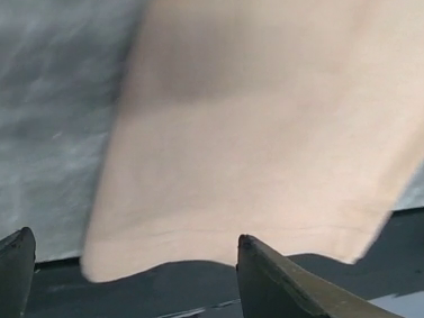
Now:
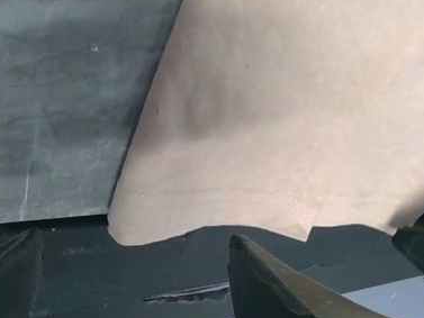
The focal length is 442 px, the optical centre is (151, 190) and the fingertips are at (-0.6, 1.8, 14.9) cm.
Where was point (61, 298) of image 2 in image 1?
out of view
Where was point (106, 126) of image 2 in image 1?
[72, 189]
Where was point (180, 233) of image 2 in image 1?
[145, 269]
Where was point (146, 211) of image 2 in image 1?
[113, 252]
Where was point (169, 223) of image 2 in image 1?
[133, 261]
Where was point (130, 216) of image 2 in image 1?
[99, 257]
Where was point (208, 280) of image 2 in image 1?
[179, 307]
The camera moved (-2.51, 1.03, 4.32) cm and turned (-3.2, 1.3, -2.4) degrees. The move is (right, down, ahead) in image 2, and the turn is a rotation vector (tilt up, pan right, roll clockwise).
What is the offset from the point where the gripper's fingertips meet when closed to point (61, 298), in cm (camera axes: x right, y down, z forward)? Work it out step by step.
In image 1: out of view, so can't triangulate
Depth by eye ≈ 23.0 cm
Right of the camera = (x − centre x) × depth / focal length = (61 − 151) × 23.0 / 442 = -4.7 cm
Down from the camera = (y − centre y) × depth / focal length = (298 − 190) × 23.0 / 442 = 5.6 cm
From the fingertips = (right, down, depth) − fingertips = (-4.7, 5.6, 23.0) − (-0.6, 1.8, 14.9) = (-4.1, 3.8, 8.1) cm
Between the fingers? no
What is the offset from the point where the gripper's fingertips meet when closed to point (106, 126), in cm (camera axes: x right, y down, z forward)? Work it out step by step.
In image 1: (72, 189)
Lens distortion: small
Corrected for the turn = (72, 189) rotated by (3.2, -1.3, 2.4) degrees = (62, 161)
Shift in x = 62 − 106 = -44 px
Pixels from centre = 62 − 151 = -89 px
Depth = (focal length × move right − pixels from centre × move ahead) / shift = (442 × (-2.51) − (-89) × 4.32) / (-44) = (-1109.42 − (-384.48)) / (-44) = -724.94 / (-44) = 16.5 cm
Right of the camera = (x − centre x) × depth / focal length = (106 − 151) × 16.5 / 442 = -1.7 cm
Down from the camera = (y − centre y) × depth / focal length = (126 − 190) × 16.5 / 442 = -2.4 cm
From the fingertips = (right, down, depth) − fingertips = (-1.7, -2.4, 16.5) − (-0.6, 1.8, 14.9) = (-1.1, -4.2, 1.6) cm
Between the fingers? no
